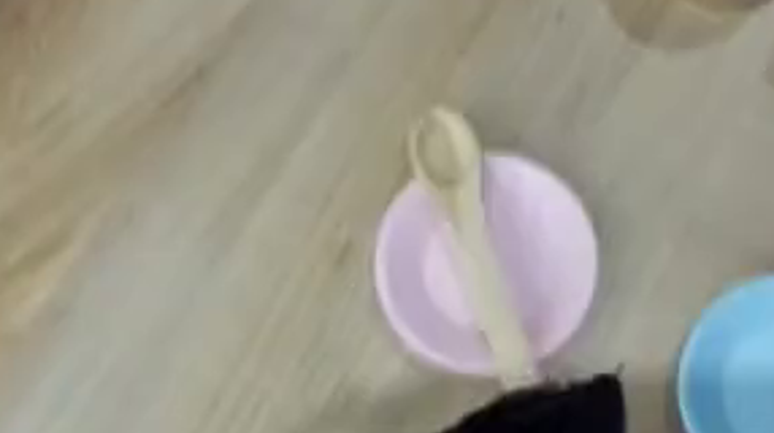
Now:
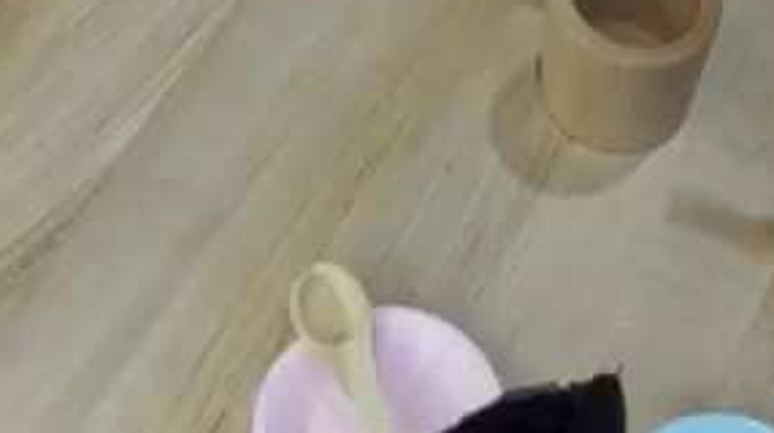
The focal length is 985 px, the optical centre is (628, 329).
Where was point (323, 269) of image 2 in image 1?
[440, 113]
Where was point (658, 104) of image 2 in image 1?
out of view
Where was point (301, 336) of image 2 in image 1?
[418, 176]
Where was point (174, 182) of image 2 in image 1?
[308, 22]
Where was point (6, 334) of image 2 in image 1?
[166, 157]
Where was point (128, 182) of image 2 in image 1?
[267, 20]
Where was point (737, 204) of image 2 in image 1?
out of view
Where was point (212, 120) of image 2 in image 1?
out of view
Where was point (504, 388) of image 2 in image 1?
[599, 235]
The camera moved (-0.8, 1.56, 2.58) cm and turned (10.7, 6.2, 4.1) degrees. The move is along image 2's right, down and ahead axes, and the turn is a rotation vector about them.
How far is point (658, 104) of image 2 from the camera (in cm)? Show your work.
In image 1: out of view, so can't triangulate
Estimated depth ~ 34.8 cm
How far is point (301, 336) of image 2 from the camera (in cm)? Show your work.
In image 1: (418, 176)
Lens distortion: small
With the camera's turn undone = (418, 176) rotated by (-10.7, -6.2, -4.1) degrees = (302, 379)
Shift in y = 379 - 336 = 43 px
Pixels from centre = 379 - 329 = 50 px
Depth = (focal length * move down - pixels from centre * move ahead) / shift = (985 * 1.56 - 50 * 2.58) / 43 = (1536.6 - 129) / 43 = 1407.6 / 43 = 32.7 cm
